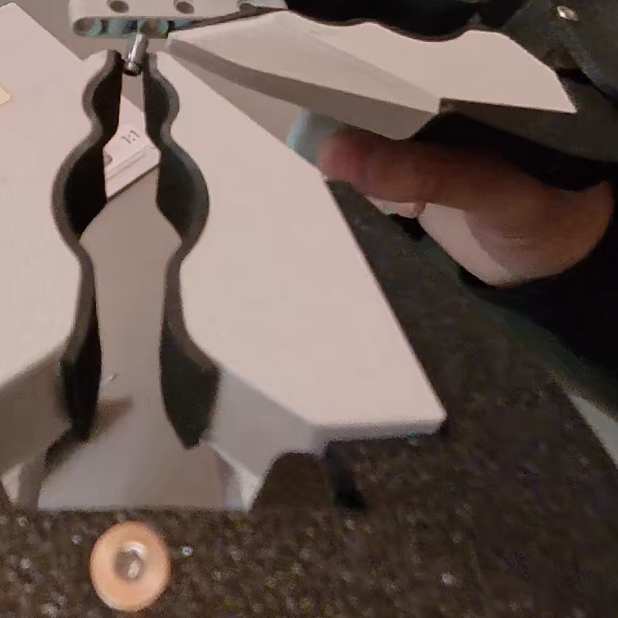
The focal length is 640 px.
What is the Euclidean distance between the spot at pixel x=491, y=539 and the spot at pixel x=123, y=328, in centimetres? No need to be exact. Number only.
18
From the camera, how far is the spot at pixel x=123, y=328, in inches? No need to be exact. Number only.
9
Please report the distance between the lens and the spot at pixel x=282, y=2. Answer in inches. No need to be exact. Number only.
6
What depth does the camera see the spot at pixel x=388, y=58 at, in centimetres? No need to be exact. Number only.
15
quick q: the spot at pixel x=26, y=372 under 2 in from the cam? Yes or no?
no
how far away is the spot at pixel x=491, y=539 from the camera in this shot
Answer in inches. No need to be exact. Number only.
3
